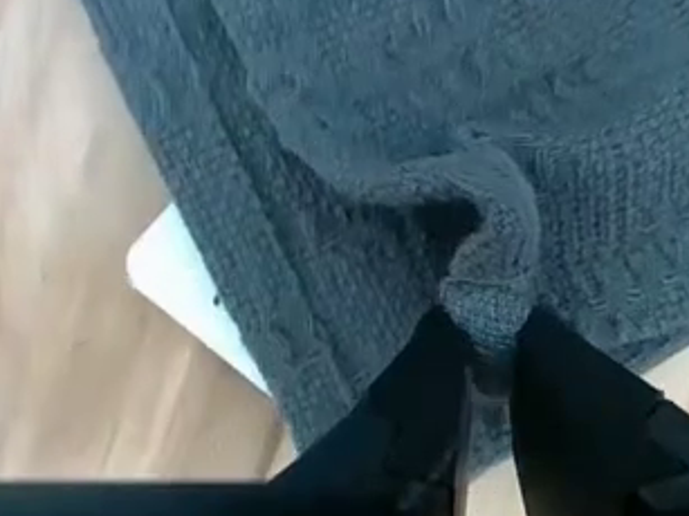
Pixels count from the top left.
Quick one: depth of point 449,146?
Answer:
About 118 mm
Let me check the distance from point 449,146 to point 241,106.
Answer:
About 35 mm
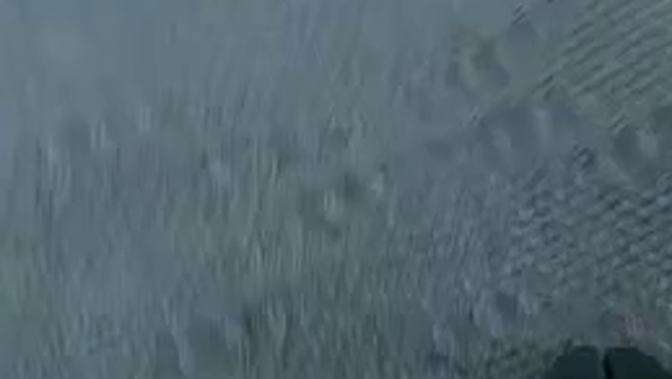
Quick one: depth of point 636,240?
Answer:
About 108 mm
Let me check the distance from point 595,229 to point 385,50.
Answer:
About 42 mm
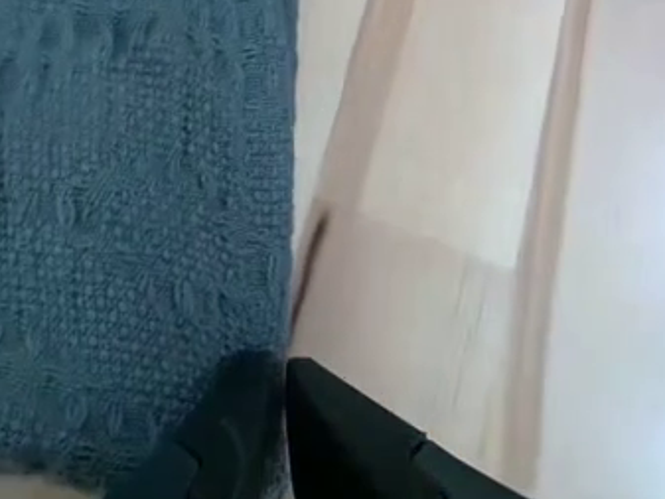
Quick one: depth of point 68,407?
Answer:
About 97 mm
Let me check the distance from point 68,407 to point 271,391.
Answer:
About 33 mm
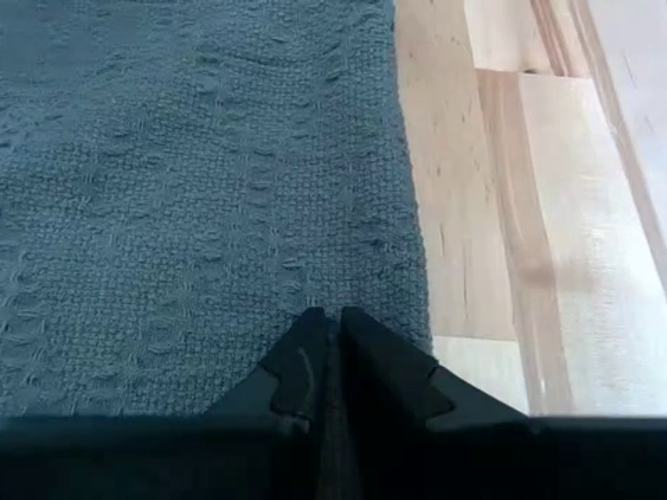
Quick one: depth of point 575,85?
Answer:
About 173 mm
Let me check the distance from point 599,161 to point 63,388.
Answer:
About 172 mm
